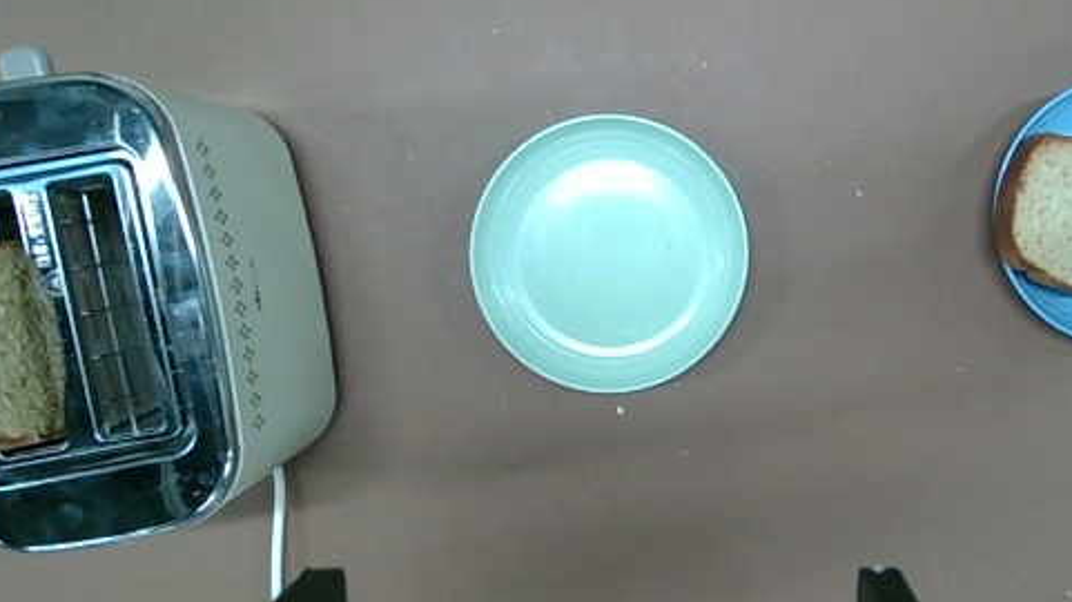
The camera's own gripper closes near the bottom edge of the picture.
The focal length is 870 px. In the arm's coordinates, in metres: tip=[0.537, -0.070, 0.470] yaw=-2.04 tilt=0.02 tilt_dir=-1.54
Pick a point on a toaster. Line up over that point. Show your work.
Toaster: at (154, 210)
Where the gripper would land: (633, 295)
Error right in the image ≈ -0.246 m
Error up in the image ≈ 0.070 m
Image right, in the arm's axes = (cos(yaw), sin(yaw)) = (cos(-2.04), sin(-2.04)) = (-0.452, -0.892)
Image up, in the arm's axes = (-sin(yaw), cos(yaw)) = (0.892, -0.452)
Move = error right × image right + error up × image up = -0.246 × (-0.452, -0.892) + 0.070 × (0.892, -0.452) = (0.174, 0.188) m
Goal = tip + move = (0.537, -0.070) + (0.174, 0.188) = (0.711, 0.118) m
Length of the move = √(0.174² + 0.188²) = 0.256 m
Lined up before moving (within 0.02 m)? 0.256 ≥ 0.02, so no
